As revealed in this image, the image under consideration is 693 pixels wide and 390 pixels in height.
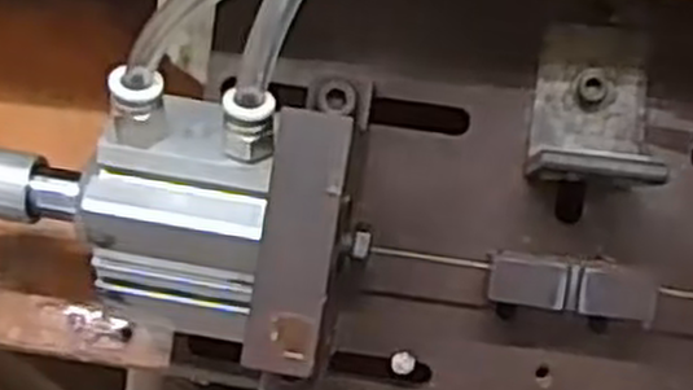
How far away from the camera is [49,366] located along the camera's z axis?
0.533m

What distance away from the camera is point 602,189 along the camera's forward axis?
0.334 metres

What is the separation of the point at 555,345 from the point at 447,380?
1.47 inches

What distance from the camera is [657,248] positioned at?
327 mm

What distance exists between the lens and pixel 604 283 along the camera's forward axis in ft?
0.997

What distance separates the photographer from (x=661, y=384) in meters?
0.331

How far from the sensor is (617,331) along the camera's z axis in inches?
13.10

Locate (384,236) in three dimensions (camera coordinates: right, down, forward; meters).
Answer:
(0.012, 0.014, 0.338)

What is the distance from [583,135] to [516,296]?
0.060 meters

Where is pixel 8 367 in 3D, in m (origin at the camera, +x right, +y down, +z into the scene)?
(-0.178, 0.091, 0.532)

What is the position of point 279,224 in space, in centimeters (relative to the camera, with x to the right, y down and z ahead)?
(-1.8, 0.8, 27.1)

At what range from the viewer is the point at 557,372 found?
33.5 centimetres

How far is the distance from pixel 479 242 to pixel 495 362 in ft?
0.131

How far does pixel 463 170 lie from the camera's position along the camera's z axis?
337 mm

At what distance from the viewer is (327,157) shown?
0.269m

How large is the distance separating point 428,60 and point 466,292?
3.02 inches
